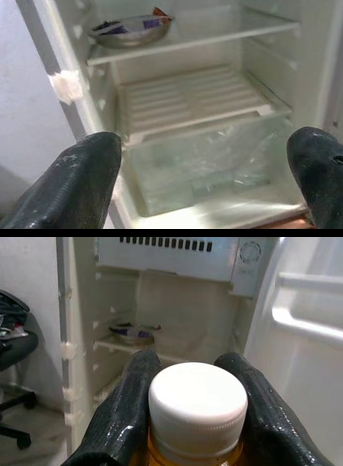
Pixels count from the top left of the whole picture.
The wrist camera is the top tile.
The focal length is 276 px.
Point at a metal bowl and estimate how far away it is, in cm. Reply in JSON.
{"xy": [132, 30], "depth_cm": 47.5}
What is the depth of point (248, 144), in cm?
62.6
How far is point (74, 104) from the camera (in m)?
0.386
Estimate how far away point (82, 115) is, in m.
0.400
